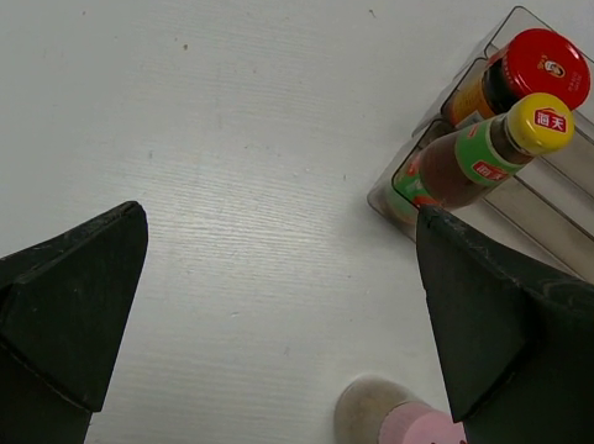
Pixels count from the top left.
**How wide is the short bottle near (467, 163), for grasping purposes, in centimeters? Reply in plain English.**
The span of the short bottle near (467, 163) from edge to edge is 4.0 centimetres.

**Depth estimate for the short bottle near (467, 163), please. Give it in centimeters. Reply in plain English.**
From where the picture was taken, the short bottle near (467, 163) is about 30.1 centimetres away.

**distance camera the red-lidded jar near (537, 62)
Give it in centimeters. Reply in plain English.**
The depth of the red-lidded jar near (537, 62) is 33.7 centimetres.

